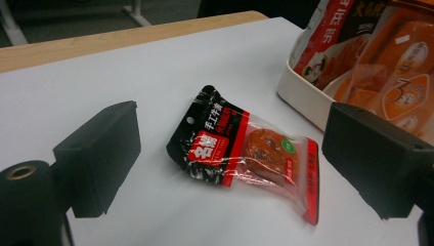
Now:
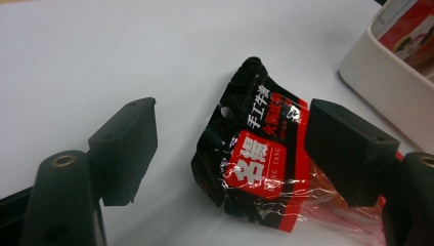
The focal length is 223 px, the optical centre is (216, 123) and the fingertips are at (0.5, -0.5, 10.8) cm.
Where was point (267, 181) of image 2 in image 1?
[214, 157]
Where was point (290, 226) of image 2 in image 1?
[229, 182]
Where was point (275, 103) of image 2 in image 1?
[226, 113]
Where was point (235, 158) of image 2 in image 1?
[195, 146]
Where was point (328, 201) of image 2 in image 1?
[251, 166]
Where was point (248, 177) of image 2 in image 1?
[202, 155]
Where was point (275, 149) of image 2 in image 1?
[222, 140]
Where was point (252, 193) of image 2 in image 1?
[204, 163]
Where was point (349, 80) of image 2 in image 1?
[284, 97]
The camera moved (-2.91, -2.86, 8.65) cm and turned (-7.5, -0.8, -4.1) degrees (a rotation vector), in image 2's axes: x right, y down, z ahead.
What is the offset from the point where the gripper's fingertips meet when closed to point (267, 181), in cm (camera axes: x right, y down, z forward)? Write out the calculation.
In image 1: (214, 157)
Lens distortion: small
With the camera's turn undone = (214, 157) rotated by (7.5, 0.8, 4.1) degrees = (216, 127)
Disparity in y = 127 - 181 = -54 px
Pixels from centre = 127 - 123 = 4 px
Depth = (focal length * move down - pixels from centre * move ahead) / disparity = (223 * (-2.86) - 4 * 8.65) / (-54) = (-637.78 - 34.6) / (-54) = -672.38 / (-54) = 12.5 cm
Right of the camera = (x - centre x) * depth / focal length = (267 - 216) * 12.5 / 223 = 2.9 cm
Down from the camera = (y - centre y) * depth / focal length = (181 - 123) * 12.5 / 223 = 3.3 cm
From the fingertips = (right, down, depth) - fingertips = (2.9, 3.3, 12.5) - (0.5, -0.5, 10.8) = (2.4, 3.8, 1.7) cm
Is that point where the fingertips would close? no
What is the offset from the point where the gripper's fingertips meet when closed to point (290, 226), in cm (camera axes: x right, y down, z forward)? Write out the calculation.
In image 1: (229, 182)
Lens distortion: small
With the camera's turn undone = (229, 182) rotated by (7.5, 0.8, 4.1) degrees = (229, 153)
Disparity in y = 153 - 226 = -73 px
Pixels from centre = 153 - 123 = 30 px
Depth = (focal length * move down - pixels from centre * move ahead) / disparity = (223 * (-2.86) - 30 * 8.65) / (-73) = (-637.78 - 259.5) / (-73) = -897.28 / (-73) = 12.3 cm
Right of the camera = (x - centre x) * depth / focal length = (290 - 216) * 12.3 / 223 = 4.1 cm
Down from the camera = (y - centre y) * depth / focal length = (226 - 123) * 12.3 / 223 = 5.7 cm
From the fingertips = (right, down, depth) - fingertips = (4.1, 5.7, 12.3) - (0.5, -0.5, 10.8) = (3.6, 6.2, 1.5) cm
Is that point where the fingertips would close? no
